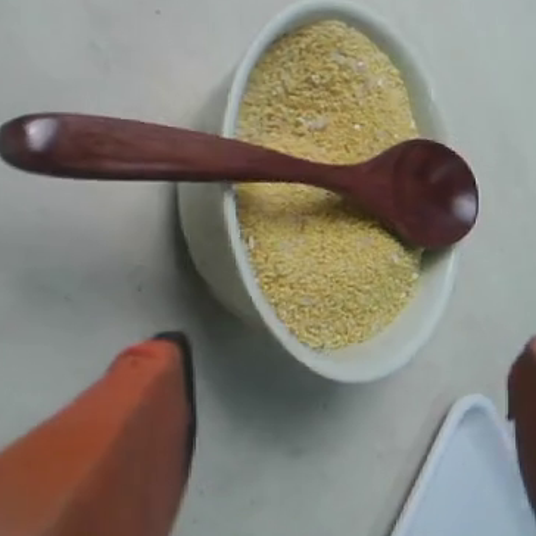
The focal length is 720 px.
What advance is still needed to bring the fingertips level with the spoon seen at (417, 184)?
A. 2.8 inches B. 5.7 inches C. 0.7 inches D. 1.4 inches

B.

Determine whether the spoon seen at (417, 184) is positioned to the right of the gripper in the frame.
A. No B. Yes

B.

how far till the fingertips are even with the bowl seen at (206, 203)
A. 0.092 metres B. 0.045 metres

A.

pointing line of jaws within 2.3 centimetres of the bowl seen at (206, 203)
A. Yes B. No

B.

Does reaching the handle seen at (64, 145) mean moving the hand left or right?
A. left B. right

A.

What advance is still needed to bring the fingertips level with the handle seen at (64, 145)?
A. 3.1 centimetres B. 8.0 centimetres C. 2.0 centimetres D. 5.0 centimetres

D.

